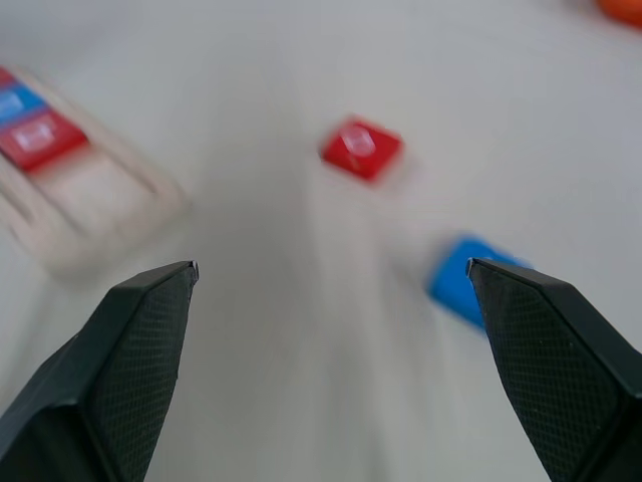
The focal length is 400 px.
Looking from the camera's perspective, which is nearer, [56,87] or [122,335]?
[122,335]

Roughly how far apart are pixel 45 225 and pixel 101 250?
1.09 inches

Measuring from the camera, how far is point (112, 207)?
17.8 centimetres

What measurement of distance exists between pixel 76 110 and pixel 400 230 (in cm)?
18.9

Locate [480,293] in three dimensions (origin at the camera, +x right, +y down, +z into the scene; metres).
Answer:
(0.042, 0.013, 0.098)

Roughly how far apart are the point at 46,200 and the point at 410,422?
0.586 ft

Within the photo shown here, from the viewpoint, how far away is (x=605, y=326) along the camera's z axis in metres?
0.065

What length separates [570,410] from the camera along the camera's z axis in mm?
64

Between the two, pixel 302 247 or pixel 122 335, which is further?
pixel 302 247

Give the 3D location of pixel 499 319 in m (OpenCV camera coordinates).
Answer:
(0.041, 0.018, 0.088)

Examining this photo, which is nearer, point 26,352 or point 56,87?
point 26,352

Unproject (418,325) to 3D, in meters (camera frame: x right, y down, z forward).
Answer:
(0.041, 0.033, 0.156)

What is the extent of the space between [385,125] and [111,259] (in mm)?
155

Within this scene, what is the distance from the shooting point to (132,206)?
0.179m

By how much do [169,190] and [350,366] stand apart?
0.377ft

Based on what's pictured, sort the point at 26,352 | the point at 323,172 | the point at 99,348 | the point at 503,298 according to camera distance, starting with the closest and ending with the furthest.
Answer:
the point at 99,348, the point at 503,298, the point at 26,352, the point at 323,172

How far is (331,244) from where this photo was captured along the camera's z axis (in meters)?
0.178

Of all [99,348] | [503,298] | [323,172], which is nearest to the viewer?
[99,348]

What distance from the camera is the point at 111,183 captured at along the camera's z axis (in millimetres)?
186

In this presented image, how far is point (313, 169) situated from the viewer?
202 millimetres

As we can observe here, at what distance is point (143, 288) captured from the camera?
7.5 cm

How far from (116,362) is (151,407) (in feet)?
0.057

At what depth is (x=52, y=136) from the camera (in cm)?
18.9
